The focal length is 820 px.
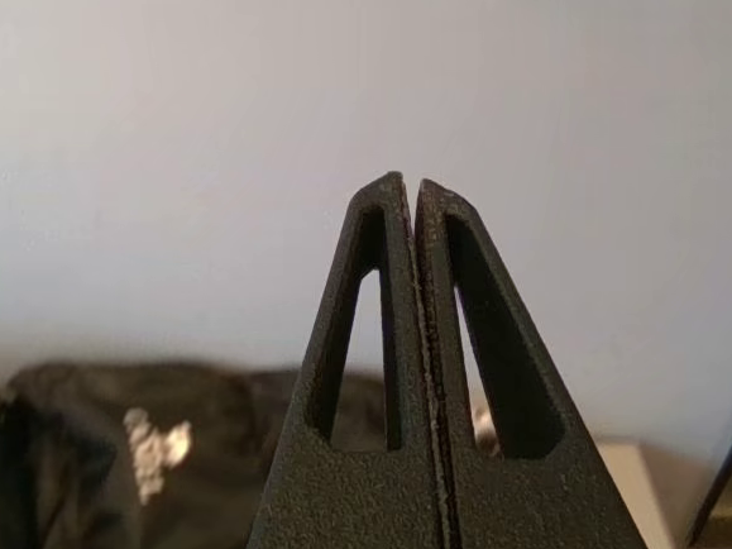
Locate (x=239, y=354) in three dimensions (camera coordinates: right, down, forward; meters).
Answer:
(-0.128, 0.080, 0.823)

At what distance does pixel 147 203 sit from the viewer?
27.46 inches

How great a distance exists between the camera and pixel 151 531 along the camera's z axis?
2.273 ft

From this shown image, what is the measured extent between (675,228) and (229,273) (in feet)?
1.329

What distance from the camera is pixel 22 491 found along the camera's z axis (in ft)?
2.370

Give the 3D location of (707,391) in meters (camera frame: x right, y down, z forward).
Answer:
(0.363, 0.124, 0.888)

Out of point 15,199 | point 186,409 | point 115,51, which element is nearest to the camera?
point 115,51

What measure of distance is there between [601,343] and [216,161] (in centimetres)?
42.5

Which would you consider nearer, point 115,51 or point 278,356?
point 115,51

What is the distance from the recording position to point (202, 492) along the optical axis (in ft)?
2.364

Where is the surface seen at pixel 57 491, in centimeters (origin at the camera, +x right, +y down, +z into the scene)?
(-28.1, 19.7, 74.4)

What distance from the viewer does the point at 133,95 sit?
0.630 m

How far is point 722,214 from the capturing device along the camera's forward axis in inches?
28.73

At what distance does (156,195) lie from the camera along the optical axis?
0.692 m

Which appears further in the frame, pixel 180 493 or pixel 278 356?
pixel 278 356

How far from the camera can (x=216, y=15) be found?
589 mm

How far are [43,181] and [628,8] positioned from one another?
0.487 metres

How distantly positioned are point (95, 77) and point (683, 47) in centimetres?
45.1

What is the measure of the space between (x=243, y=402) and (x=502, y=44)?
41.2 centimetres

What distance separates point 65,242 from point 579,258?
1.529 ft

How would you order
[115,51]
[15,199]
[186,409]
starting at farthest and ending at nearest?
[186,409]
[15,199]
[115,51]

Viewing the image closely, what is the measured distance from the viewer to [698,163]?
0.692m

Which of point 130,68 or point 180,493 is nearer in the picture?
point 130,68
